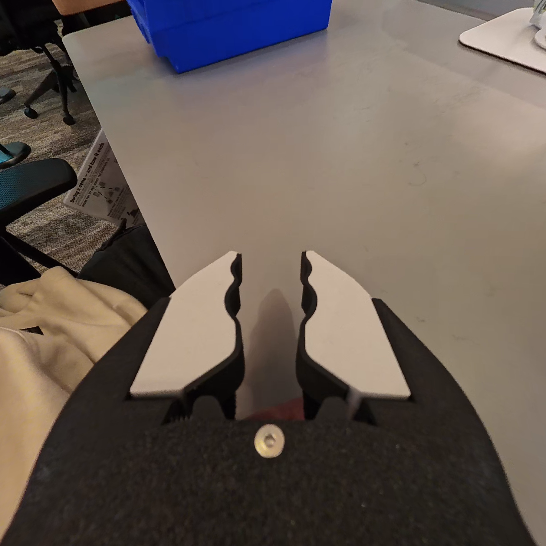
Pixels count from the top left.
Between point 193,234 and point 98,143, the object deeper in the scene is point 98,143.
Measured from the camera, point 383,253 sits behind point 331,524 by 15 centimetres.
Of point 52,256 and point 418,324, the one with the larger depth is point 52,256.
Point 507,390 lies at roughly 14 centimetres from the camera.
